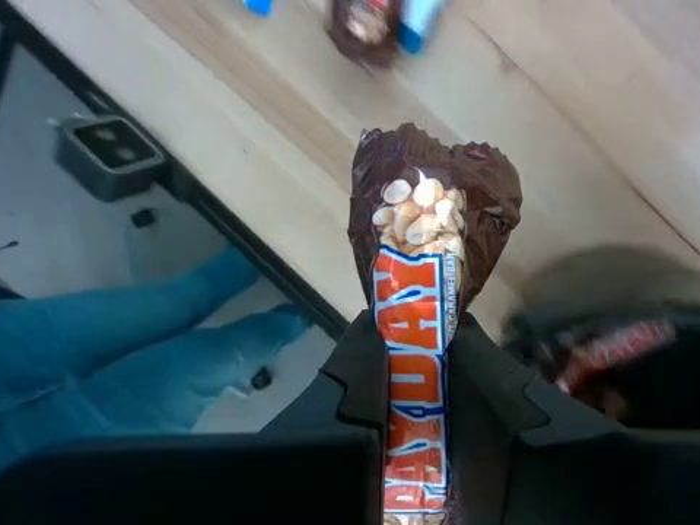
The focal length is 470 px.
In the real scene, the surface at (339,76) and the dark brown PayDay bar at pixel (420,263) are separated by 205 millimetres, point to point.
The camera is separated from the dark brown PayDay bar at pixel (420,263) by 91 millimetres.
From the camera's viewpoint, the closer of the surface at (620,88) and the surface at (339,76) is the surface at (620,88).
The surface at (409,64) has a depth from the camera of 249 millimetres.
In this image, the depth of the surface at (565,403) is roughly 64 millimetres.
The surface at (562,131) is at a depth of 230 millimetres.
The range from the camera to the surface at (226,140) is 312 millimetres.
